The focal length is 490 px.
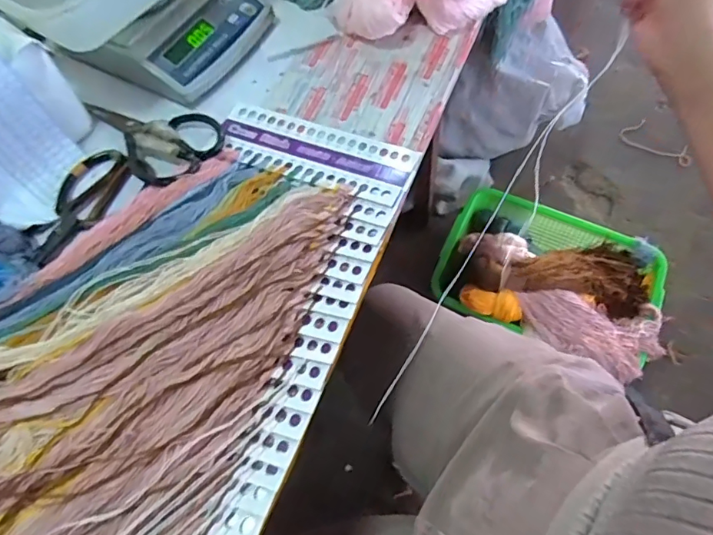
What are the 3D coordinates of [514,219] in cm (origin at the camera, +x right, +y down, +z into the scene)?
(35.6, -10.8, 107.6)

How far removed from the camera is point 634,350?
908 millimetres

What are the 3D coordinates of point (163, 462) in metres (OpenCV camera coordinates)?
(-0.156, 0.158, 0.411)

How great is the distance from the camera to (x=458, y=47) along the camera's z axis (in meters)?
0.64

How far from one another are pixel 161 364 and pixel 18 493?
0.444 ft

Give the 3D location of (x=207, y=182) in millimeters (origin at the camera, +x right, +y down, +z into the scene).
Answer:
(-159, -92, 542)

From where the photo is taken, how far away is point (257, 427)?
17.00 inches

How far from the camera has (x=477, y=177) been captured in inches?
46.33

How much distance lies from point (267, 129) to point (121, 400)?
33.7 cm

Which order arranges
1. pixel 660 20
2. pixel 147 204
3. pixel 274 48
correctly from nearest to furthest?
pixel 660 20
pixel 147 204
pixel 274 48

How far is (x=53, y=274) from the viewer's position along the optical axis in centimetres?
49.2

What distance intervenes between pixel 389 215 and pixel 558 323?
573 millimetres

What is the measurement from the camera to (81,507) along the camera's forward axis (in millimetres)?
400

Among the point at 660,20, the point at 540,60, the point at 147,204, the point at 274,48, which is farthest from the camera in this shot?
the point at 540,60

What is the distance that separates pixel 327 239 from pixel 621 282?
0.77 m

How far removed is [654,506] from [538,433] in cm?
17.8

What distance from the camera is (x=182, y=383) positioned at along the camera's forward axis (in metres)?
0.44

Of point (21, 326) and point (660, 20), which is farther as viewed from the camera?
point (21, 326)

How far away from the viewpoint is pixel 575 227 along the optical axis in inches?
42.43

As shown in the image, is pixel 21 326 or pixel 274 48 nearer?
pixel 21 326

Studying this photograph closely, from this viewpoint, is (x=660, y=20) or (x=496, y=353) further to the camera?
(x=496, y=353)

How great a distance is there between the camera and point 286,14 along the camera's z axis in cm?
69.3

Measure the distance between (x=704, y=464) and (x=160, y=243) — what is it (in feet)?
1.55
